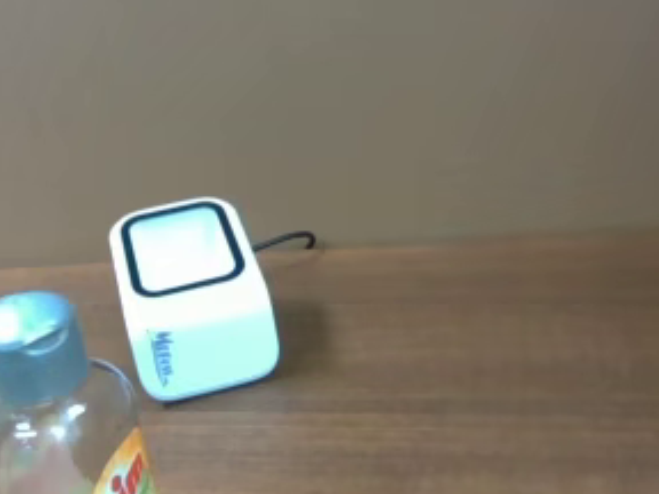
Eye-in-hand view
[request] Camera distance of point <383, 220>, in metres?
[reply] 0.634
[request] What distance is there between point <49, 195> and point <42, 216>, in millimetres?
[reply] 23
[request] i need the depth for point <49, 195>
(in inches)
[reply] 25.8
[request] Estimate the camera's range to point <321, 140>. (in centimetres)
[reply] 60.9
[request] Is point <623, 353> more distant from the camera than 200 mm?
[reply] Yes.
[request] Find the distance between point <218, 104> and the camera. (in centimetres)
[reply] 60.4
